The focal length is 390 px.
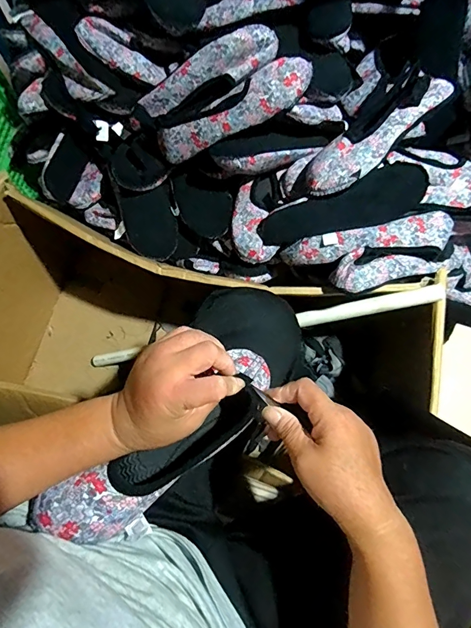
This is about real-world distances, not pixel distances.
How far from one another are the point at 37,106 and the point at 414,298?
69.3cm

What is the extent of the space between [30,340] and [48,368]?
69 mm

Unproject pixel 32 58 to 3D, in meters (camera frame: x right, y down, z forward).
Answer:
(-0.333, -0.419, 0.646)

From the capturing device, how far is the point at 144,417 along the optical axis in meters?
0.326

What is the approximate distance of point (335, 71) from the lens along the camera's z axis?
2.019 ft

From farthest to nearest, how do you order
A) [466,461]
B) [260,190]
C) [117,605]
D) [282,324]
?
[260,190]
[282,324]
[466,461]
[117,605]

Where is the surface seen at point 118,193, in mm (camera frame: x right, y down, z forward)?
(-215, -221, 720)

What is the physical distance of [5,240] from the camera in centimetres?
67.4

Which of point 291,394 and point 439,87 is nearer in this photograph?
point 291,394

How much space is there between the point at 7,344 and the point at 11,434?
48.3cm

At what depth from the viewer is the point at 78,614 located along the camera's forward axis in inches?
10.28

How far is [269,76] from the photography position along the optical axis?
1.867 ft

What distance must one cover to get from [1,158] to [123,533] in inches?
29.71

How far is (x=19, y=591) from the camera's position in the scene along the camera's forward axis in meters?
0.249

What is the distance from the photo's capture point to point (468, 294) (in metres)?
0.720

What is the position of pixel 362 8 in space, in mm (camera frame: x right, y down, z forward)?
(215, -514, 662)

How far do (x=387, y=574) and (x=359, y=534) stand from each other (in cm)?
3.0

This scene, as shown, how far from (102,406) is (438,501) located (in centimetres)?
31.8

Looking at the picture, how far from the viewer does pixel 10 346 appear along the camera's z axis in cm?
76.6

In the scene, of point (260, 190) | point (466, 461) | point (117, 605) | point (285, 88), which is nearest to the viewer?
point (117, 605)

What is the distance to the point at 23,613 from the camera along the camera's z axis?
0.241 metres

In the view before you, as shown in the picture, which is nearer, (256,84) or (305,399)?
(305,399)

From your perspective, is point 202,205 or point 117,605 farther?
point 202,205
